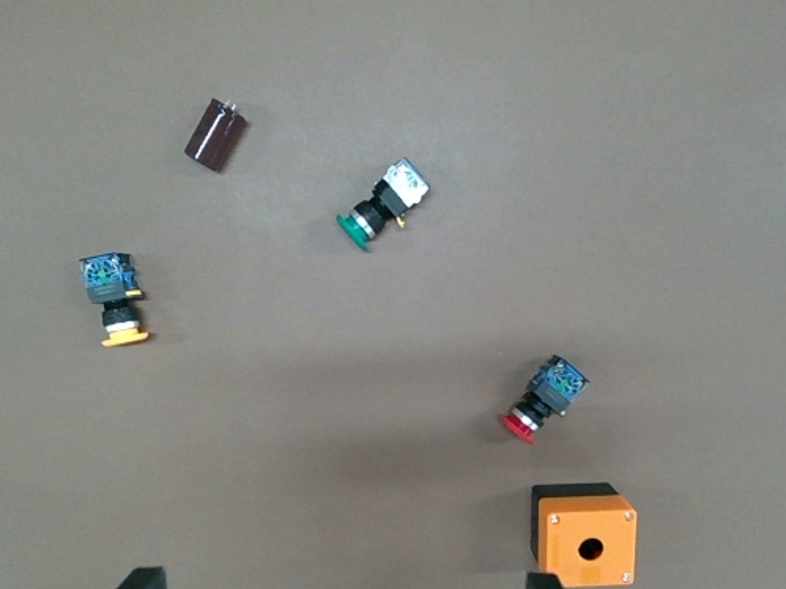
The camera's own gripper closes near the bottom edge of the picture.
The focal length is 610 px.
Could you work out how far sideways the hand needs to shift to line up with the orange box at (582,522)?
Laterally, the orange box at (582,522) lies away from the gripper tips by 17.7 cm to the right.

What's the camera depth reading for the orange box at (582,522)?
The picture puts the orange box at (582,522) at a depth of 52.1 cm.

